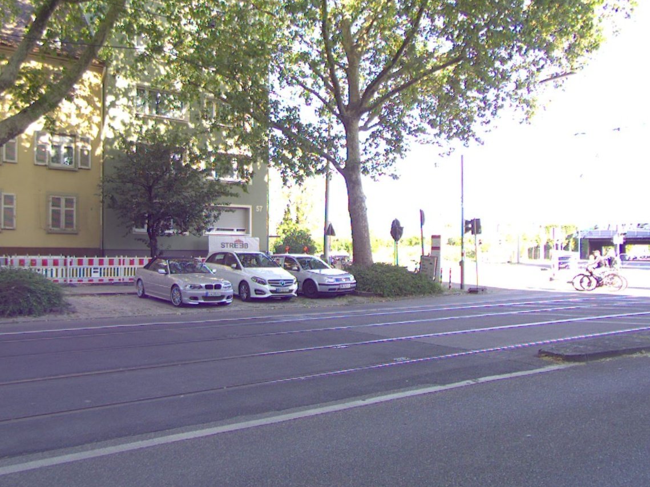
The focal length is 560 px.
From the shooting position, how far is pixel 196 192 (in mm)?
25525

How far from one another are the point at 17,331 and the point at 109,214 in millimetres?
18789

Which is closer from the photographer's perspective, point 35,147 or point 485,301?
point 485,301

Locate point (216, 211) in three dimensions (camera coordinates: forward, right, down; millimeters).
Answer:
(26440, -5226, -1481)

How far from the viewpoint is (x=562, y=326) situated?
11.4 m

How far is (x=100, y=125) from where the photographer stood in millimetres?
26610

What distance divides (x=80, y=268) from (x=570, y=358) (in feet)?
56.8

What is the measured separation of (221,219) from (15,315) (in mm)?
19493

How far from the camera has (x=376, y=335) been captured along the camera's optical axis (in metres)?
9.62

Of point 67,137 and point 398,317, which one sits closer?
point 398,317

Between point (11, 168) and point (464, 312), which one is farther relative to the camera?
point (11, 168)

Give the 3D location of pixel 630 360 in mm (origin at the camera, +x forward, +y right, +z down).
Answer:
(8185, 4014, 1504)

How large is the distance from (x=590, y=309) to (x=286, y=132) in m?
10.8

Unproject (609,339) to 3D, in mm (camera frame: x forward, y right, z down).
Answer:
(9097, 4177, 1378)

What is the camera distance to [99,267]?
20.4 m

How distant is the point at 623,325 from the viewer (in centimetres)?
1153

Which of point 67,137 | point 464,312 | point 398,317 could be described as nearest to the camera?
point 398,317

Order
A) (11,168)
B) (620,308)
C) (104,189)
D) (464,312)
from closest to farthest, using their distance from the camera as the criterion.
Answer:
(464,312), (620,308), (104,189), (11,168)

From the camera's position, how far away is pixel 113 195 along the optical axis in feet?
82.5

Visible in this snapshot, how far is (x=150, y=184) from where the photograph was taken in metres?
23.9

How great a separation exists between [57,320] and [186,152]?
51.3ft

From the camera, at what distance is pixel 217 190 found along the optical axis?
25.9 metres

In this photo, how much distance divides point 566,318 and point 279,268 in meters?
8.53
